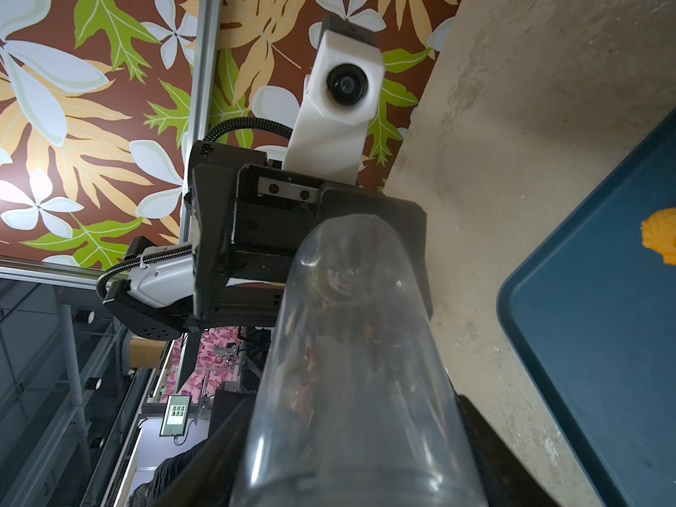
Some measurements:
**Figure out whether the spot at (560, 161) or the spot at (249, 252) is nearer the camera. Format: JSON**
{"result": "spot at (249, 252)"}

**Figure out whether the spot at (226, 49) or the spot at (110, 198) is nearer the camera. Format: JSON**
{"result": "spot at (226, 49)"}

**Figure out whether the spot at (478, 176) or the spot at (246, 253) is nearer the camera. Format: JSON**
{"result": "spot at (246, 253)"}

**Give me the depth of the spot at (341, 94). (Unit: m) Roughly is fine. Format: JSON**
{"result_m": 0.15}

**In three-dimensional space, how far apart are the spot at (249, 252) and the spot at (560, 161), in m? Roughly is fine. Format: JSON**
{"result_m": 0.31}

